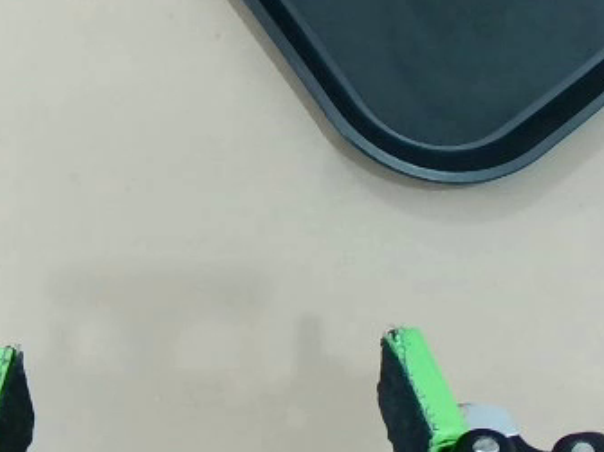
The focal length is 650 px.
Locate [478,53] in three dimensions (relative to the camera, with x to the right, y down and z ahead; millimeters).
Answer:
(72, -68, 249)

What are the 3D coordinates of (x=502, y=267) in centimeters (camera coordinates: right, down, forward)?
(7.9, 1.7, 25.0)

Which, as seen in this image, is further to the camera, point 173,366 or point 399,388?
point 173,366

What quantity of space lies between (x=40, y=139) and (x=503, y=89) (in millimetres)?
187

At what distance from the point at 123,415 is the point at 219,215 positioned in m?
0.09

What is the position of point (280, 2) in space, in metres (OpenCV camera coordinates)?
(-0.008, -0.088, 0.247)

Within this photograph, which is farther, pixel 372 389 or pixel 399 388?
pixel 372 389

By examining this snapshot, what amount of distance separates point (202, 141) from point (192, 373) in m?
0.09

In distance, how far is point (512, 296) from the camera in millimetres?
250

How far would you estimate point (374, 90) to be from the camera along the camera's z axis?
24.8cm

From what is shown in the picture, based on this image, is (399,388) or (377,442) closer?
(399,388)

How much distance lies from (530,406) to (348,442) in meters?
0.07

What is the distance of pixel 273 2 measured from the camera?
0.25m

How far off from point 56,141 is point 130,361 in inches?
3.63

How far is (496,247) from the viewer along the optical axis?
25.0 centimetres

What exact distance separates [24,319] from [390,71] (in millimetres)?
176

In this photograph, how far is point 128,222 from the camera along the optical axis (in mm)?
247

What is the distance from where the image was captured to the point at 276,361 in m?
0.25

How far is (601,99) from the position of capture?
0.24 meters

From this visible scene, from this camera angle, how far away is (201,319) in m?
0.25

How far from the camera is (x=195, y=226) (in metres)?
0.25
